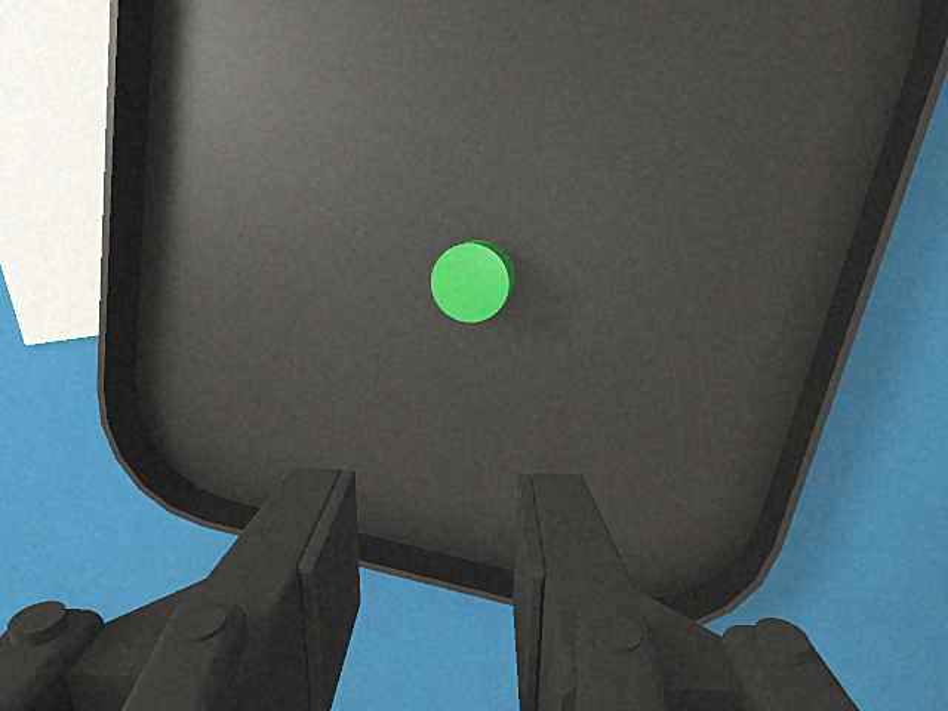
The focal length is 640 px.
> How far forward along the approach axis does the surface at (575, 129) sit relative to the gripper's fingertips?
13.8 centimetres forward.
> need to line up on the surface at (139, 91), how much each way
Move the gripper 11.4 centimetres to the left and 7.9 centimetres up.
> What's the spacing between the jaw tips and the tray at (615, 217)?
That's about 14.9 centimetres.
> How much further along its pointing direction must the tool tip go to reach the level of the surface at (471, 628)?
Looks like 13.5 centimetres.
